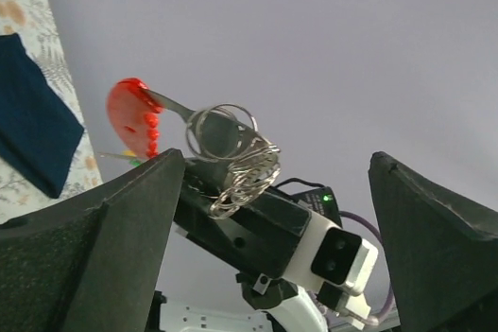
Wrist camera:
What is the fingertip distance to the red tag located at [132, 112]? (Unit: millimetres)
73 mm
